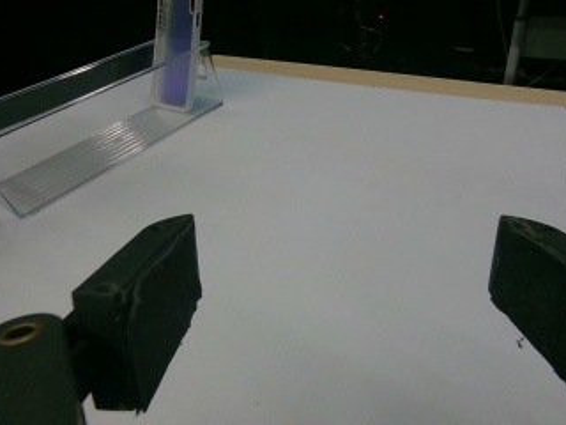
Operator: What's the camera's distance to point x=131, y=284? (Unit: millimeters)
Robot: Along the camera's viewing axis, point x=131, y=284 is 68 mm out.
Operator: Point x=489, y=144 and point x=427, y=69: which one is nearer to the camera?
Robot: In the comparison between point x=489, y=144 and point x=427, y=69, the closer to the camera is point x=489, y=144.
Operator: What distance is point x=559, y=29 from the camera at? (Unit: millimeters)
Robot: Looking through the camera, point x=559, y=29 is about 1319 mm away.
Operator: What distance separates point x=306, y=158 from the camera? (Unit: millimeters)
Robot: In camera coordinates, point x=306, y=158 has a depth of 350 mm.
